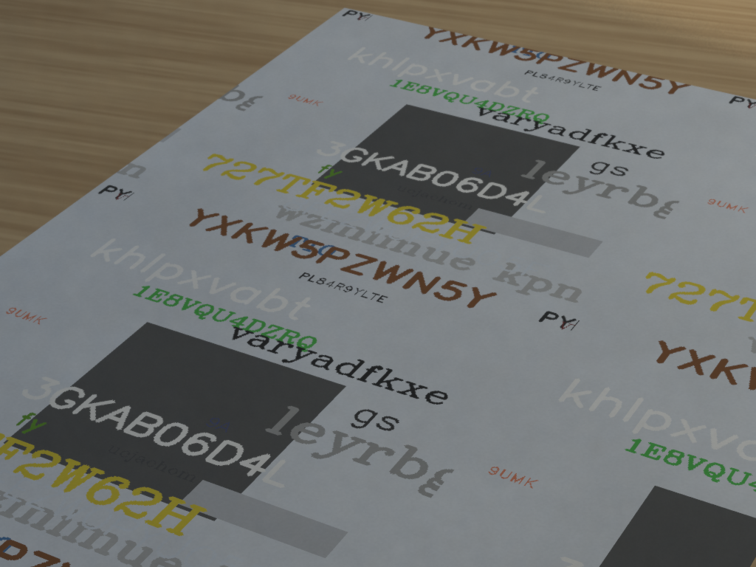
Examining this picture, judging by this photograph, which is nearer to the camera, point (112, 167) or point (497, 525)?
point (497, 525)

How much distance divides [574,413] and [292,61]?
197 millimetres

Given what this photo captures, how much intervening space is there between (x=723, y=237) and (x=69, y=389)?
0.570ft

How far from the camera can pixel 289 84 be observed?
55.8cm

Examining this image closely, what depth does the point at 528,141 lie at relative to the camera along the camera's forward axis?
52.6 centimetres

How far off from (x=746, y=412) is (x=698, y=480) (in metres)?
0.028

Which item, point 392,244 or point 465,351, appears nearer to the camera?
point 465,351

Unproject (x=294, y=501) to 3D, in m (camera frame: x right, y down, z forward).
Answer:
(-0.018, 0.046, 0.391)

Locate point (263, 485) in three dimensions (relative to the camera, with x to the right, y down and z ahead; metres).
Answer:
(-0.025, 0.043, 0.395)

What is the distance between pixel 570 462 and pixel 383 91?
18.5 cm

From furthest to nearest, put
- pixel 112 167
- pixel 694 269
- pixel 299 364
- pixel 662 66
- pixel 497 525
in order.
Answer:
pixel 662 66 → pixel 112 167 → pixel 694 269 → pixel 299 364 → pixel 497 525

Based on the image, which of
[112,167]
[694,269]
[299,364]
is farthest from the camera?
[112,167]

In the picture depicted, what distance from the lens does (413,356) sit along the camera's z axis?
43.6 centimetres

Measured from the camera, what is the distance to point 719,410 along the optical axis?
0.416 metres

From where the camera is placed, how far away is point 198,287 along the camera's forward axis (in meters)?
0.462

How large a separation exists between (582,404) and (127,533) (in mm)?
108

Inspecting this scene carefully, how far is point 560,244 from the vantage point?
47.8cm

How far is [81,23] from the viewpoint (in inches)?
23.51

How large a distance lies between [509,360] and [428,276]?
42mm

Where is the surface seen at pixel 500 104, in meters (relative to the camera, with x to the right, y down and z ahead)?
(0.036, -0.053, 0.545)

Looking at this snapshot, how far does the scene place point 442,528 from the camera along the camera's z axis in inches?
15.06

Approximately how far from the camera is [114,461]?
0.403 meters
